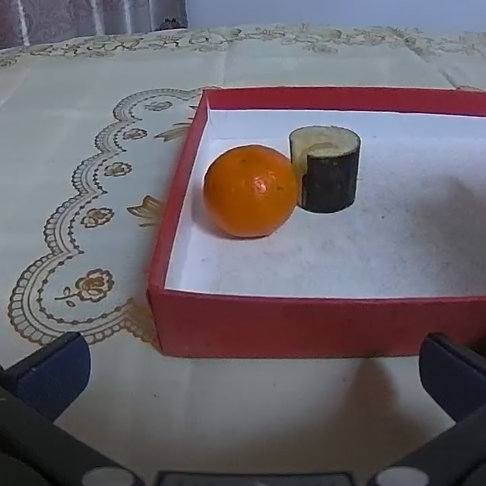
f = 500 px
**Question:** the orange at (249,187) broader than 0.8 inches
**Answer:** Yes.

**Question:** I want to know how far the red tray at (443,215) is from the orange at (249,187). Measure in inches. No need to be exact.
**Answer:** ~4 inches.

